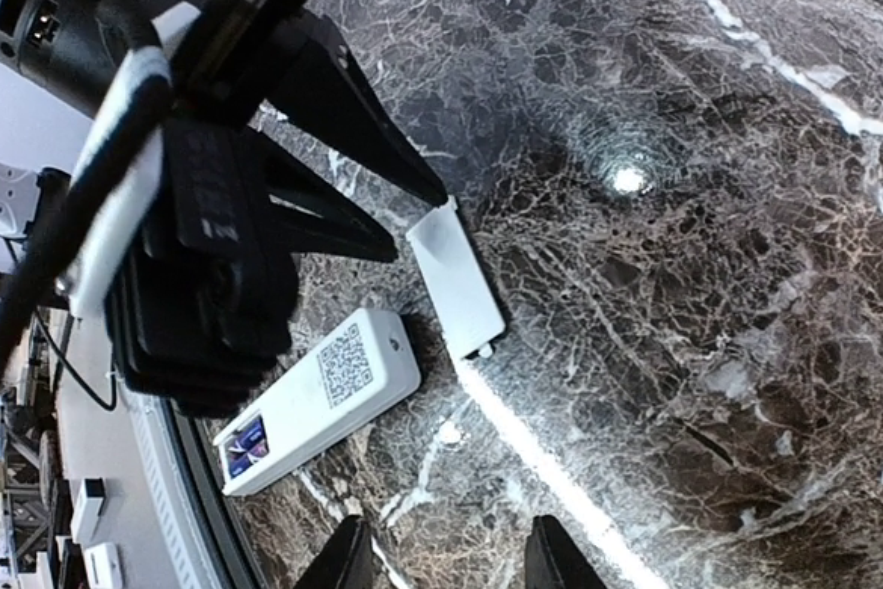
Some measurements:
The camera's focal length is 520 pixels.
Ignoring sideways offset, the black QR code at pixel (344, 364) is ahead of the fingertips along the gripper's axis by one hundred two millimetres.
